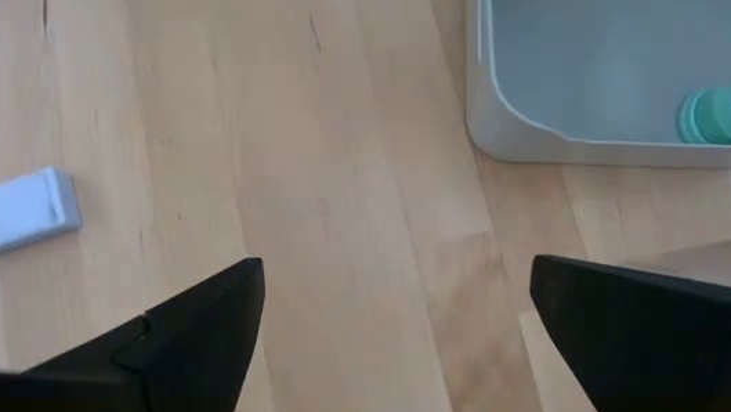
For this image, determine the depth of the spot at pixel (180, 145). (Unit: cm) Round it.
27 centimeters.
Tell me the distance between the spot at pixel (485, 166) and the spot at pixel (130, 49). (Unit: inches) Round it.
9 inches.
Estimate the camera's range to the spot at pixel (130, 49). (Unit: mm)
276 millimeters.
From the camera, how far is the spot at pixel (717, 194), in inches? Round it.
10 inches.
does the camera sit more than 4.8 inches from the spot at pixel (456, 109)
Yes.
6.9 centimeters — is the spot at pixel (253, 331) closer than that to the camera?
No.
